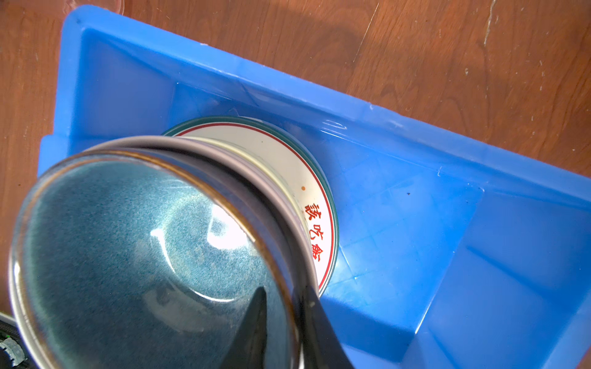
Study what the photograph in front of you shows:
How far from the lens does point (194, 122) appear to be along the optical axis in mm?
174

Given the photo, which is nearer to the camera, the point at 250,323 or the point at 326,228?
the point at 250,323

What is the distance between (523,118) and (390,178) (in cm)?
13.8

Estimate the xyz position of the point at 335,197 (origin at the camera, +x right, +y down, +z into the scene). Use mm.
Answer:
(55, 17, 222)

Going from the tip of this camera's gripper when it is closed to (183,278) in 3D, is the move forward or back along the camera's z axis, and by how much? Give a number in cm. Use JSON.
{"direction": "forward", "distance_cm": 5.4}

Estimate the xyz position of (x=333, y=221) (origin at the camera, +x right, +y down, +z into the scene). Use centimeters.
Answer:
(4.4, 3.4, 18.0)

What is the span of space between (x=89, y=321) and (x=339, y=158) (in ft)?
0.71

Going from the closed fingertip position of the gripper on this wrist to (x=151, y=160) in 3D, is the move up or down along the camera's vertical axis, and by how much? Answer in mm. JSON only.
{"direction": "up", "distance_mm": 58}

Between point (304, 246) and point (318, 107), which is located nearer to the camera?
point (304, 246)

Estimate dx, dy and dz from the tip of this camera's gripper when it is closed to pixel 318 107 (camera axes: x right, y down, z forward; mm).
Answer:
(21, -90, 27)

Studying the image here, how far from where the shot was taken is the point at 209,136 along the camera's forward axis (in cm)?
17.5

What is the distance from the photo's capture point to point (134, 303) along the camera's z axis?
0.441 ft

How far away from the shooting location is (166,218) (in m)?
0.14

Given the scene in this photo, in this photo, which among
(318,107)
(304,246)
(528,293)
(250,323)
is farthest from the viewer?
(528,293)

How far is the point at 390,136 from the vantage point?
131 mm

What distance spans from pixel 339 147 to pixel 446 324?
7.90 inches

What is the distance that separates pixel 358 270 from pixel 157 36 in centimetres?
25.9

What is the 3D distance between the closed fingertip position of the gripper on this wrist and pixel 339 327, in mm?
201

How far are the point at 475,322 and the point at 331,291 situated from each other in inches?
5.05

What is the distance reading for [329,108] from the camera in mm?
120

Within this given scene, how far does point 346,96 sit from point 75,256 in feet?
0.57

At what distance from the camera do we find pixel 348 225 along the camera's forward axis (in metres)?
0.23

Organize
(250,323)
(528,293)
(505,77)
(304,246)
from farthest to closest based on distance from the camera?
(505,77)
(528,293)
(304,246)
(250,323)

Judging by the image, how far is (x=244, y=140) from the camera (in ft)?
0.57

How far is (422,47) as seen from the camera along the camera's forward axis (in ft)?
0.66

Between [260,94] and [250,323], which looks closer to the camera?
[250,323]

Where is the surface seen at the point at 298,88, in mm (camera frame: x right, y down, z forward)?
(9, -49, 119)
